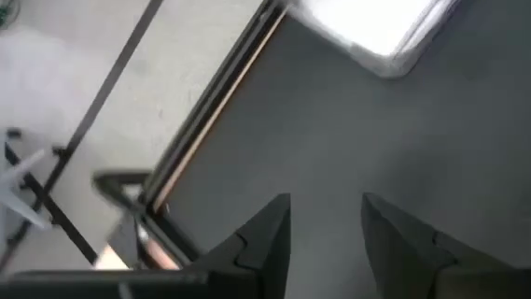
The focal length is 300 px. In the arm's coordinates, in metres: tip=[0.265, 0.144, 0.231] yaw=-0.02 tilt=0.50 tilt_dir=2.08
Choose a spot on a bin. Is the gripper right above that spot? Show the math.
Bin: at (382, 27)
Going straight down, the gripper lands at: (366, 189)
Offset right in the image ≈ 0.022 m
Offset up in the image ≈ 0.172 m
Image right, in the arm's axes = (cos(yaw), sin(yaw)) = (cos(-0.02), sin(-0.02)) = (1.000, -0.020)
Image up, in the arm's axes = (-sin(yaw), cos(yaw)) = (0.020, 1.000)
Move = offset right × image right + offset up × image up = 0.022 × (1.000, -0.020) + 0.172 × (0.020, 1.000) = (0.025, 0.172) m
Goal = tip + move = (0.265, 0.144) + (0.025, 0.172) = (0.290, 0.316) m
Length of the move = √(0.025² + 0.172²) = 0.174 m
Lined up (within 0.02 m)? 0.174 ≥ 0.02, so no
